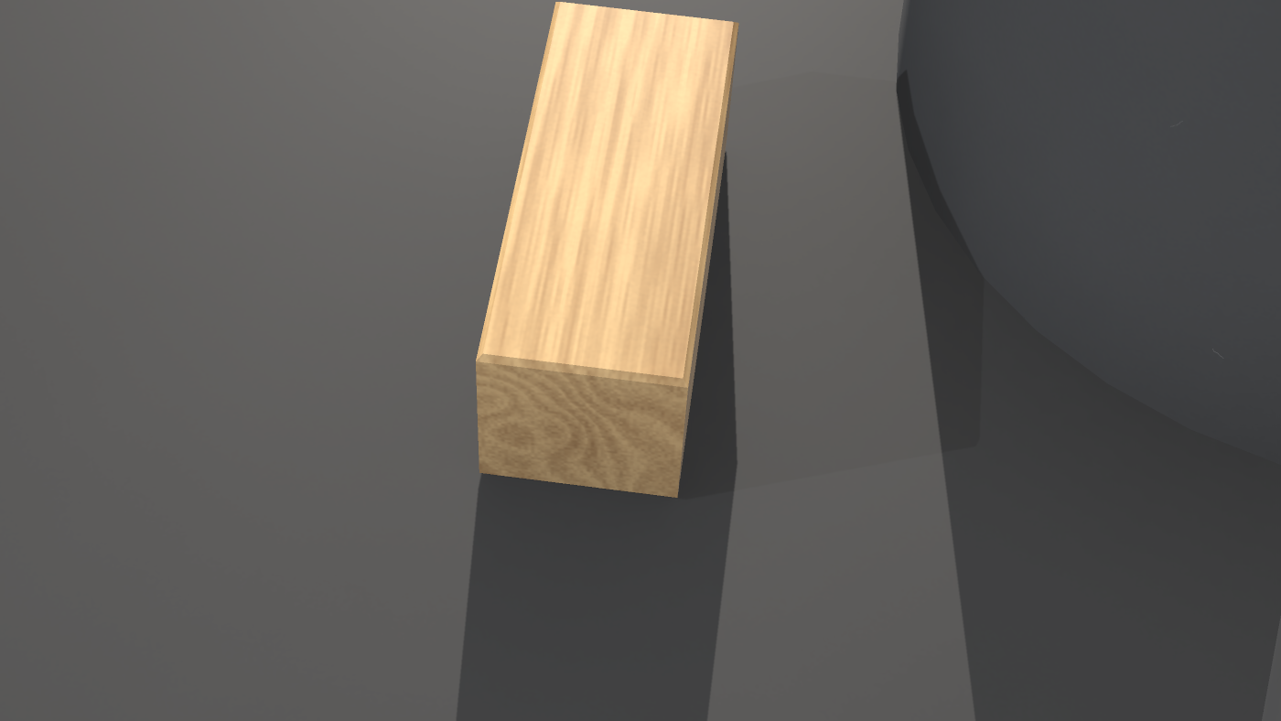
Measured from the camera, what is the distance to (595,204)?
0.305 metres

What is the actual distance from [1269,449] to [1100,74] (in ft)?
0.221

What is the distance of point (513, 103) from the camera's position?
0.357 meters

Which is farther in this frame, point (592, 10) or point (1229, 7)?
point (592, 10)

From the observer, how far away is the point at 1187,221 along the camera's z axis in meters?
0.291

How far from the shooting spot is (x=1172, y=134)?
28.2 centimetres

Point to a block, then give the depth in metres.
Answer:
(607,252), 0.299 metres

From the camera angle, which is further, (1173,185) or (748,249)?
(748,249)

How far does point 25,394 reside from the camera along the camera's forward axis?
314mm

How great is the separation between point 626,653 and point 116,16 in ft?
0.509

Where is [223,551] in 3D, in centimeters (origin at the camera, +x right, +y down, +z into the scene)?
(-6.0, 2.7, 29.8)

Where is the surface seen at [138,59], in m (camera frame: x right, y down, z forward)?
(-0.087, -0.052, 0.360)

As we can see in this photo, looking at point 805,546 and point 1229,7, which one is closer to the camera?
point 1229,7

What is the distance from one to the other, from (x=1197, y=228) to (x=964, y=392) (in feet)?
0.157

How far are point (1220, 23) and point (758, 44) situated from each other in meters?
0.117

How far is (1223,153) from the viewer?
0.278m

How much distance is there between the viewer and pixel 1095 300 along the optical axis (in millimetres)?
315

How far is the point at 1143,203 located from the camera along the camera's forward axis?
29.4cm
